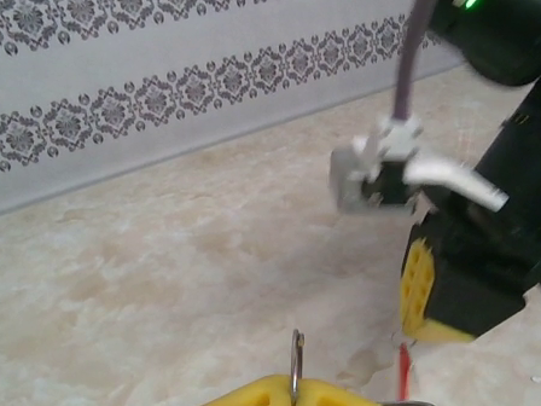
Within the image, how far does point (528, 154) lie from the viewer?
0.750ft

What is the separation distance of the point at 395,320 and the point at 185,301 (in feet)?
0.626

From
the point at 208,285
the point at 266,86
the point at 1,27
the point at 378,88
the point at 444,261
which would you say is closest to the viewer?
the point at 444,261

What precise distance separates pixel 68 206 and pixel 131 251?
0.485 ft

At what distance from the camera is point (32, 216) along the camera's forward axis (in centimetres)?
59.0

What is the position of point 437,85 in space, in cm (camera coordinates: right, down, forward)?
(28.9, -20.3, 81.9)

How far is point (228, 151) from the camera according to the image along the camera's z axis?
68.5 cm

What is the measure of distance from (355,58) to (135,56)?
370 mm

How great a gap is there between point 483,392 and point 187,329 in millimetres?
242

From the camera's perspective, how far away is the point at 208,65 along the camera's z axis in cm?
69.4

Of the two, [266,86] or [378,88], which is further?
[378,88]

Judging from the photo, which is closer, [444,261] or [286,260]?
[444,261]

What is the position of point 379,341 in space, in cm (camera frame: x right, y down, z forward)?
(8.9, 11.3, 37.9)

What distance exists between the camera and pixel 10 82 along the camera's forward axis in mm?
584

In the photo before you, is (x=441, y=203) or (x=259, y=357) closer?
(x=441, y=203)

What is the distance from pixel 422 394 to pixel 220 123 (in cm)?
51.7

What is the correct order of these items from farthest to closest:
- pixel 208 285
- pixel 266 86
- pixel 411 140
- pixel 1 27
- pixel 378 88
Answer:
pixel 378 88
pixel 266 86
pixel 1 27
pixel 208 285
pixel 411 140

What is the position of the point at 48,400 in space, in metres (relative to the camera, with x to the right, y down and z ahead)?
(-0.172, 0.153, 0.365)

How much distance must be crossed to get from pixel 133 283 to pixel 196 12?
384 mm

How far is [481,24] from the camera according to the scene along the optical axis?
0.690ft

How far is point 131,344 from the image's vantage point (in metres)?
0.404

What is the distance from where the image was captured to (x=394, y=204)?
0.228m

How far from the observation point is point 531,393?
12.76 inches
